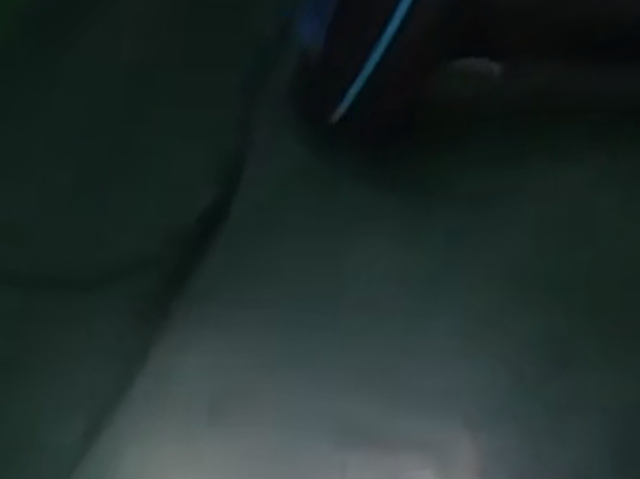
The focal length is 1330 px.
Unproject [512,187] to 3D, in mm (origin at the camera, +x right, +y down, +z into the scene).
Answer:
(77, -21, 534)

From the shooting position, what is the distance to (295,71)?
524mm

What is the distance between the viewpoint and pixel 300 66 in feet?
1.716

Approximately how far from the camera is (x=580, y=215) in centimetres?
54.4

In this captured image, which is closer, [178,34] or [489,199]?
[489,199]

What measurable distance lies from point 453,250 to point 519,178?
3.9cm

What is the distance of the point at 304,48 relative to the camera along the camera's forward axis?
0.522m

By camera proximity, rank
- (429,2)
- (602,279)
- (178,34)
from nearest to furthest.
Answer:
1. (429,2)
2. (602,279)
3. (178,34)

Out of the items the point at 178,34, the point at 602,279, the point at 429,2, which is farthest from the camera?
the point at 178,34

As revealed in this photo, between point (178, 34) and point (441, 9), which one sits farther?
point (178, 34)

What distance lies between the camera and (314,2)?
20.39 inches

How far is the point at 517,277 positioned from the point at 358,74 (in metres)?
0.107

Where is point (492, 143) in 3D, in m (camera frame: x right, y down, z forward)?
(0.069, -0.039, 0.530)

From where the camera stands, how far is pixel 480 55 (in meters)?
0.536

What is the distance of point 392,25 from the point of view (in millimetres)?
496

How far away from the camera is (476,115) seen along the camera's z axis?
0.531 metres

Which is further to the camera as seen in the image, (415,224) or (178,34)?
(178,34)

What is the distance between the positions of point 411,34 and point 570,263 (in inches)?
4.71

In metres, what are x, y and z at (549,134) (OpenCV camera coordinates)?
(0.093, -0.043, 0.535)

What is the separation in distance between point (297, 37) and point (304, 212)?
0.231 ft

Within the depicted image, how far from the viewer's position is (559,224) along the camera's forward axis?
0.541 meters

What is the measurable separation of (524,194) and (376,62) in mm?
83
